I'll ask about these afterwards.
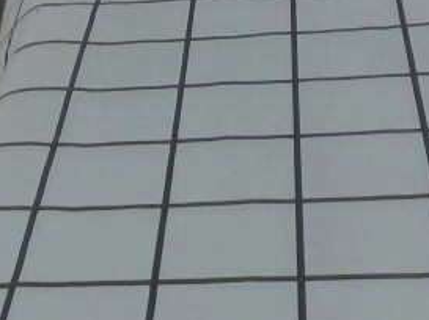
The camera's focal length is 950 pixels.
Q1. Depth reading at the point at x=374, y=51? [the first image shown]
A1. 43.3 cm

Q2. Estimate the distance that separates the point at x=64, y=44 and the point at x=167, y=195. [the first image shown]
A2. 13.7 cm

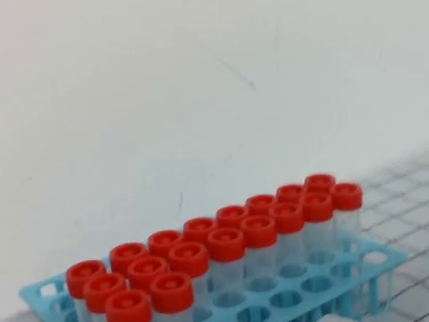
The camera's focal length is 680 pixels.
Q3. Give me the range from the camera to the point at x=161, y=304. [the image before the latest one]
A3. 31.1 cm

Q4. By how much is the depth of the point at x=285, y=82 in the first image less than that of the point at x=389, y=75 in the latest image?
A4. 48.1 cm

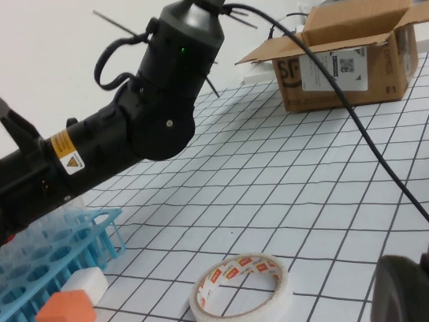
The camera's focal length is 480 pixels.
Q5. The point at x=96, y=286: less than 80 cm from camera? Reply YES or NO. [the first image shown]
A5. YES

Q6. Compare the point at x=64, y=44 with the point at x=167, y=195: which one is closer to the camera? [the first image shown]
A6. the point at x=167, y=195

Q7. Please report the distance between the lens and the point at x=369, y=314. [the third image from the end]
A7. 29.9 cm

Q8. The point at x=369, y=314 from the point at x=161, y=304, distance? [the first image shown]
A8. 6.8 cm

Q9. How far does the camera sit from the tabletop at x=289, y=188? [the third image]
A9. 60.4 cm

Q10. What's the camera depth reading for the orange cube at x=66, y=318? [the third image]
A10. 44.6 cm

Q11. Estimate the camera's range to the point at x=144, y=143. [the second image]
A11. 70.1 cm

